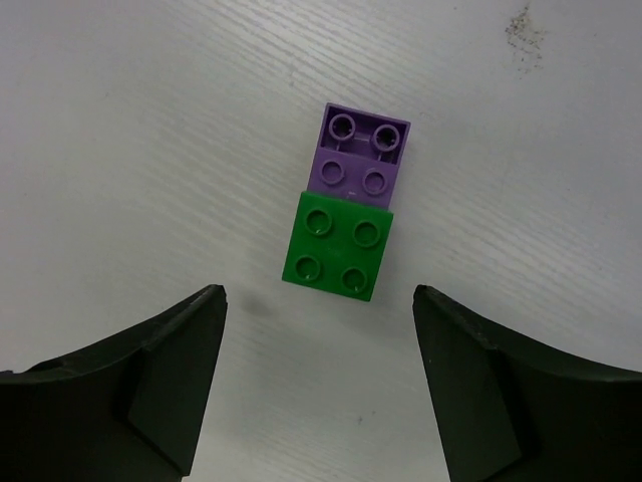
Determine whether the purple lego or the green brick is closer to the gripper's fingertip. the green brick
